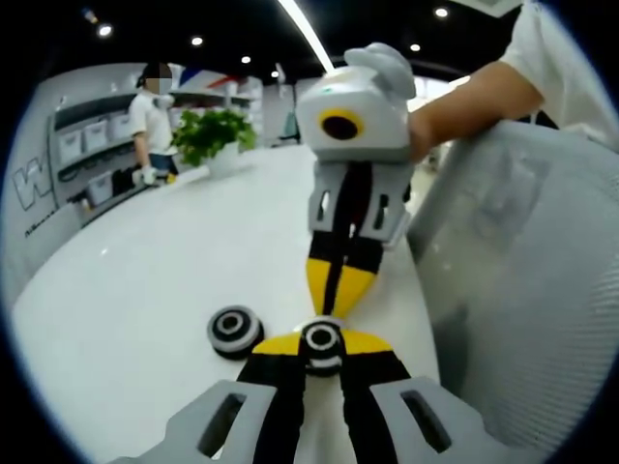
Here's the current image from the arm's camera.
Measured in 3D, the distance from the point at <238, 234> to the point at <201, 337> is 18.0 centimeters.
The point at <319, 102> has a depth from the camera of 9.9 centimeters.
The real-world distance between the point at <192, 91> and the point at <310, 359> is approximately 318.9 centimeters.
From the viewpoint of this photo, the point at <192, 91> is 187.6 centimeters away.
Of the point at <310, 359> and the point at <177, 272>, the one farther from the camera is the point at <177, 272>.
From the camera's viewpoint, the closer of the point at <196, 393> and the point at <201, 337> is the point at <196, 393>.
